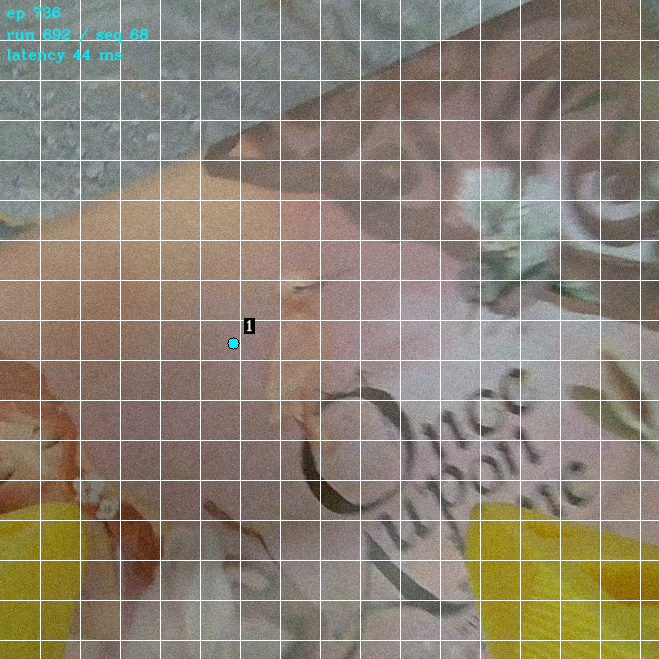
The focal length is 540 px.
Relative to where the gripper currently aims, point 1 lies 0.8 centimetres to the left and 2.3 centimetres up.
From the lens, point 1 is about 10.7 centimetres away.
